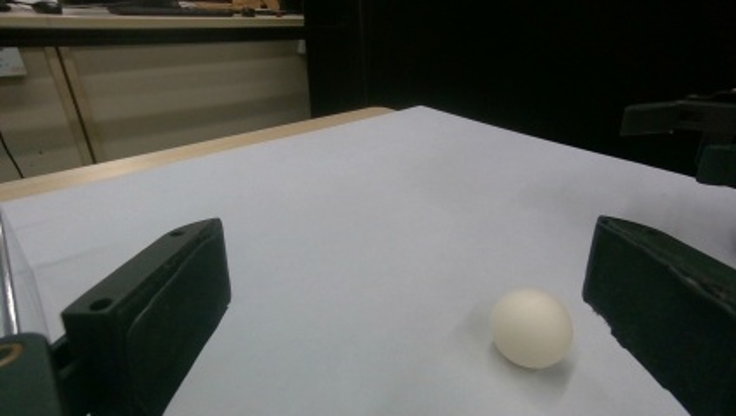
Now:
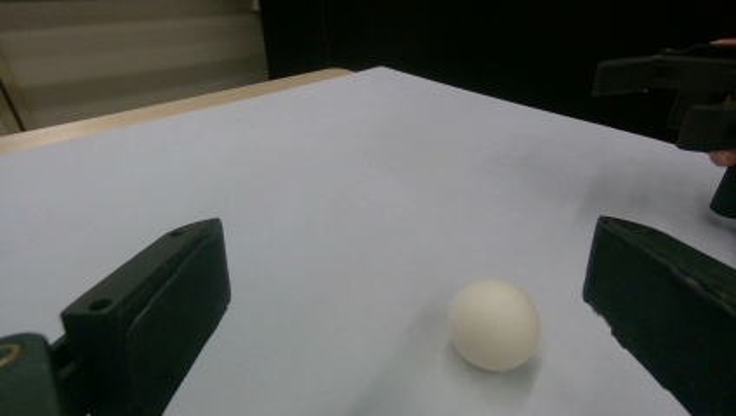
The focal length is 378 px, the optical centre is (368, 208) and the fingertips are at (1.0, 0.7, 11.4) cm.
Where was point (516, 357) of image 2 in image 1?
[552, 357]
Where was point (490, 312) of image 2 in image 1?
[528, 315]
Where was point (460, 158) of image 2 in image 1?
[498, 189]
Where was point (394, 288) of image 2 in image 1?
[440, 297]
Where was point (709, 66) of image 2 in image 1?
[728, 111]
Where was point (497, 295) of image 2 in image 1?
[533, 302]
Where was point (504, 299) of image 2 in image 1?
[539, 305]
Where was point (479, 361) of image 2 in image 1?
[519, 359]
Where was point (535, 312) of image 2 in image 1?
[568, 317]
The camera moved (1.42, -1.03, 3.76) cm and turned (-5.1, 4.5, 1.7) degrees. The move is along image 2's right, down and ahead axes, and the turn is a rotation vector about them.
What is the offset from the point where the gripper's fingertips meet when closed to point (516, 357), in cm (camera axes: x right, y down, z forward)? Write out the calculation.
Same point in image 1: (552, 357)
Lens distortion: small
With the camera's turn undone = (552, 357) rotated by (5.1, -4.5, -1.7) degrees = (515, 310)
Shift in y = 310 - 357 = -47 px
Pixels from centre = 310 - 208 = 102 px
Depth = (focal length · move down - pixels from centre · move ahead) / shift = (378 · (-1.03) - 102 · 3.76) / (-47) = (-389.34 - 383.52) / (-47) = -772.86 / (-47) = 16.4 cm
Right of the camera = (x - centre x) · depth / focal length = (516 - 368) · 16.4 / 378 = 6.4 cm
Down from the camera = (y - centre y) · depth / focal length = (357 - 208) · 16.4 / 378 = 6.5 cm
Offset = (right, down, depth) - fingertips = (6.4, 6.5, 16.4) - (1.0, 0.7, 11.4) = (5.4, 5.8, 5.0) cm
If I closed now, would that point be between the fingertips? no
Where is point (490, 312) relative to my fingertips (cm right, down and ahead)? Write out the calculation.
Same point in image 1: (528, 315)
Lens distortion: small
With the camera's turn undone = (528, 315) rotated by (5.1, -4.5, -1.7) degrees = (494, 273)
Shift in y = 273 - 312 = -39 px
Pixels from centre = 273 - 208 = 65 px
Depth = (focal length · move down - pixels from centre · move ahead) / shift = (378 · (-1.03) - 65 · 3.76) / (-39) = (-389.34 - 244.4) / (-39) = -633.74 / (-39) = 16.2 cm
Right of the camera = (x - centre x) · depth / focal length = (490 - 368) · 16.2 / 378 = 5.2 cm
Down from the camera = (y - centre y) · depth / focal length = (312 - 208) · 16.2 / 378 = 4.5 cm
Offset = (right, down, depth) - fingertips = (5.2, 4.5, 16.2) - (1.0, 0.7, 11.4) = (4.2, 3.8, 4.8) cm
If I closed now, would that point be between the fingertips? no
